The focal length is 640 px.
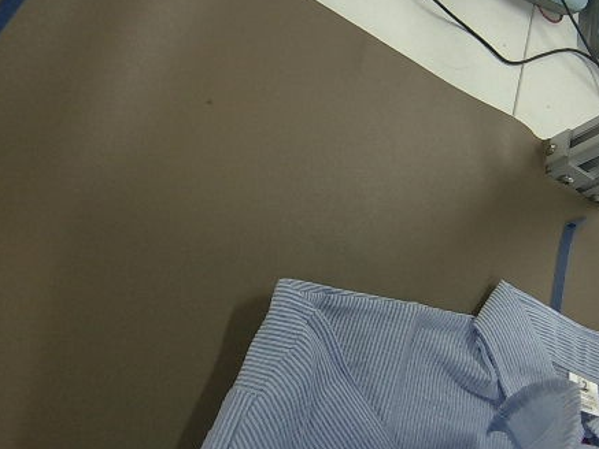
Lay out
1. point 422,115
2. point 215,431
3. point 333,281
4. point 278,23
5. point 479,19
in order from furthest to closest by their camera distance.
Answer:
point 479,19 → point 422,115 → point 278,23 → point 333,281 → point 215,431

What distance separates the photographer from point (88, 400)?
0.309 meters

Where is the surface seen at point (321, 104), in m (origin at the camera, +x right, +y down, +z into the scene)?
(0.015, -0.079, 0.418)

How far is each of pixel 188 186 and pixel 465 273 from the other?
7.59 inches

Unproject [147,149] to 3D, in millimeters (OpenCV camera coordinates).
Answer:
(-85, -42, 358)

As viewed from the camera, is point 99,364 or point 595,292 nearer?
point 99,364

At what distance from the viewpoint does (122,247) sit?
337 millimetres

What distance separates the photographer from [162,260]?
34.4 cm

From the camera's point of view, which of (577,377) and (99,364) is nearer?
(99,364)

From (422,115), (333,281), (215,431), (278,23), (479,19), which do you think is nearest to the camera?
(215,431)

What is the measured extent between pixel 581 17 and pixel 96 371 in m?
0.694

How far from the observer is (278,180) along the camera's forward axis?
388 mm

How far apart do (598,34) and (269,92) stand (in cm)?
49.7

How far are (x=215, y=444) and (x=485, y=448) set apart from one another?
17.5cm

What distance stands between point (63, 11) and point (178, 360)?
20.6cm

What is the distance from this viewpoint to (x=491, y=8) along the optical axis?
2.247ft

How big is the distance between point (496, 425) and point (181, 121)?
26.5 cm

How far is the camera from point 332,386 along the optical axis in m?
0.361

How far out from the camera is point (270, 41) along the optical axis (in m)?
0.416

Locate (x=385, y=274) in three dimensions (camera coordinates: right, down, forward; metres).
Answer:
(0.054, 0.031, 0.400)

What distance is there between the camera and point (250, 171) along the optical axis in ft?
1.250

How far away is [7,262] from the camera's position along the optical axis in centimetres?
31.2

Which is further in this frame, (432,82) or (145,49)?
(432,82)
